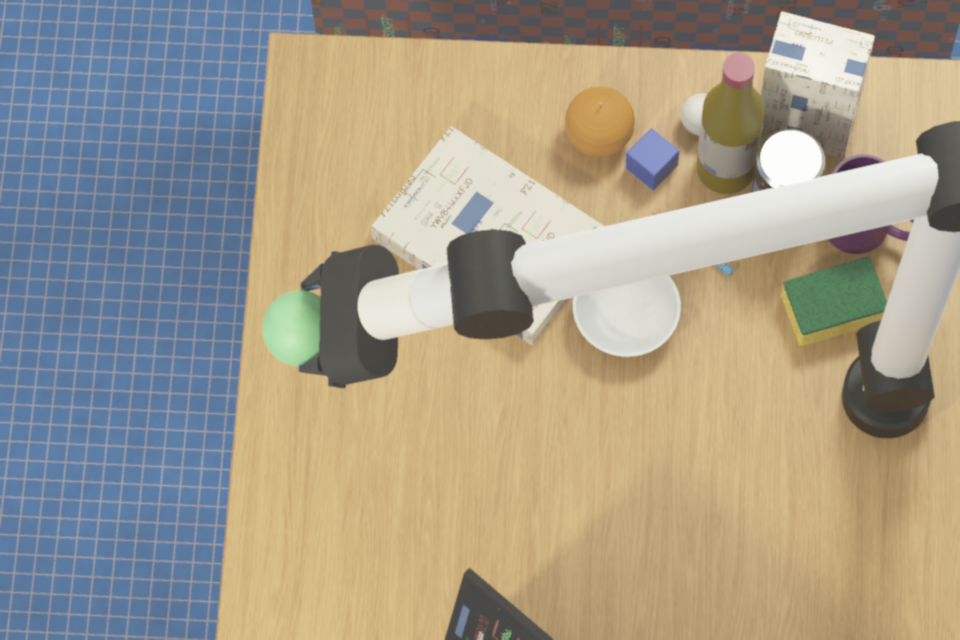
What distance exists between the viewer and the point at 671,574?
9.728ft

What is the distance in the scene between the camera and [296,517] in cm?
299.4

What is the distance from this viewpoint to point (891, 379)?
2.900 meters

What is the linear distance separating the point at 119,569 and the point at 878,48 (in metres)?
1.117

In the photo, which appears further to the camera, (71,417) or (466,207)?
(71,417)

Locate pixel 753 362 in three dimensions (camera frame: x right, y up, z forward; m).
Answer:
(0.269, -0.042, 3.041)

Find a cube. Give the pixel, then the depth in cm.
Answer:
(652, 159), 308.1 cm

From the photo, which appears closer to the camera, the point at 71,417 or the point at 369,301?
the point at 369,301

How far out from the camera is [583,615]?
2.952m

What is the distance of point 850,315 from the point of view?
3.018 metres

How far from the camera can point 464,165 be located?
3.090 m

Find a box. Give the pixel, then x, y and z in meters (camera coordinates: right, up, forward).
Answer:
(815,81), at (0.323, 0.230, 2.977)

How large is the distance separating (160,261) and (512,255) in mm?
1456

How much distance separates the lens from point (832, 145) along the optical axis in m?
3.096

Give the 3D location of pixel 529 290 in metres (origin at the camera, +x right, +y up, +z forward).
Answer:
(0.040, 0.024, 2.513)

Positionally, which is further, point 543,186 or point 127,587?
point 127,587

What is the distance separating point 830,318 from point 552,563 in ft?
1.192

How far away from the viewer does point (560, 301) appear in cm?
305.6

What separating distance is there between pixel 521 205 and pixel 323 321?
0.473 m
